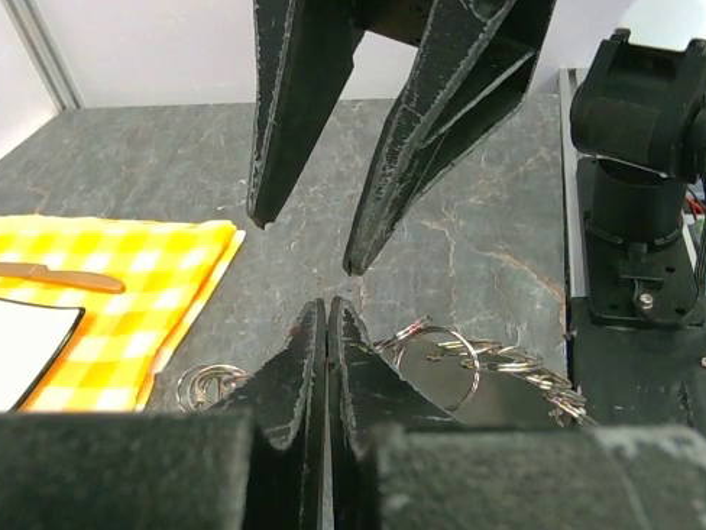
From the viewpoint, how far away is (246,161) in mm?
625

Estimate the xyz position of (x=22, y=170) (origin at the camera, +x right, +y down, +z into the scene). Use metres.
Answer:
(-0.419, -0.120, 0.697)

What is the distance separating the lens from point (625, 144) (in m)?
0.354

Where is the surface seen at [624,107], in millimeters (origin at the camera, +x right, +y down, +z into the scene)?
(166, -96, 346)

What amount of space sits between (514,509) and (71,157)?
0.777 meters

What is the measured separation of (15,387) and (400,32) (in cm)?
37.5

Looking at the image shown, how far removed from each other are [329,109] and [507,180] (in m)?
0.383

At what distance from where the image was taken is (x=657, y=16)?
0.339 metres

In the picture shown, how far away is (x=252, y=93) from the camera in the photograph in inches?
30.87

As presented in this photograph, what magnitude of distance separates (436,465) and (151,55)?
86.1 cm

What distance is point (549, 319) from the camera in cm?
40.1

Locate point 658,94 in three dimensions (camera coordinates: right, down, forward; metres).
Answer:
(0.182, -0.101, 0.336)

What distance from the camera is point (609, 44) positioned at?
0.354 m

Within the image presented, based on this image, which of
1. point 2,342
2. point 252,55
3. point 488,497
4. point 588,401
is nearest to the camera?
point 488,497

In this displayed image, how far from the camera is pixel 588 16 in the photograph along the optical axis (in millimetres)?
635

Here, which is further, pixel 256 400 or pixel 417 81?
pixel 417 81

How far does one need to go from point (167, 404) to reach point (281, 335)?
93 millimetres

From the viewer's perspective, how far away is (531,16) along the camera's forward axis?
0.472ft

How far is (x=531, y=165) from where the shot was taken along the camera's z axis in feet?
1.775

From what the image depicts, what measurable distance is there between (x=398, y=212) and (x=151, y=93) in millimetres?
774

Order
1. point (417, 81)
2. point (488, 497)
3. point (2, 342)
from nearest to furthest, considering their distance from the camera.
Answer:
point (488, 497)
point (417, 81)
point (2, 342)

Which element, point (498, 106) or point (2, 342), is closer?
point (498, 106)

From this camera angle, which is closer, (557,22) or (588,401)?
(588,401)
